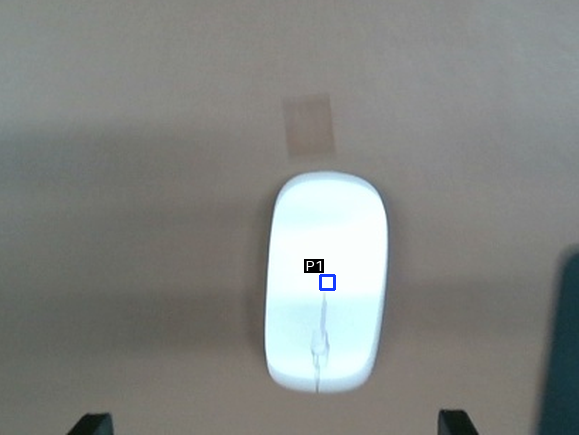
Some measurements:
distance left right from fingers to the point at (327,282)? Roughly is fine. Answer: 2cm right.
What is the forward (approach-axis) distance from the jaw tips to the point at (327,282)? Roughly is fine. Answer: About 12cm.
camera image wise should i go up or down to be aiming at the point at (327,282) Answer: Up.
